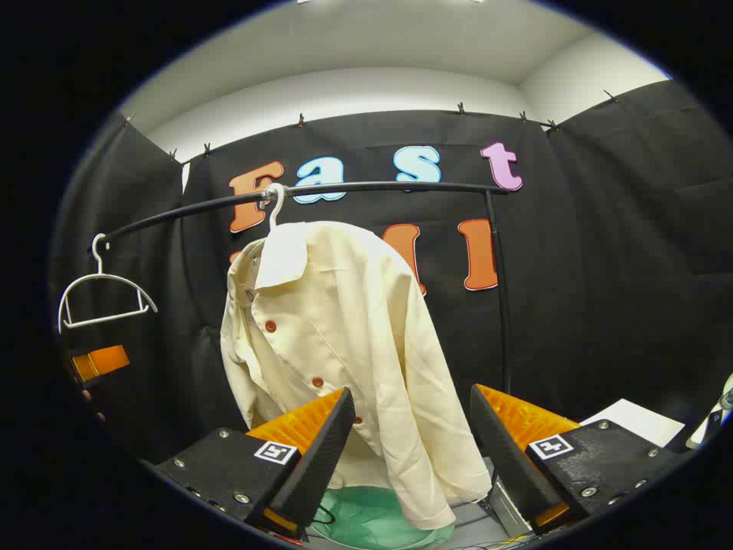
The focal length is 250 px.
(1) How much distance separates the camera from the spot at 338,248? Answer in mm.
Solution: 287
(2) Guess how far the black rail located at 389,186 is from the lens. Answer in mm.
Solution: 410
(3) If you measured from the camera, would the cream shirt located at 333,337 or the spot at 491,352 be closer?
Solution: cream shirt located at 333,337
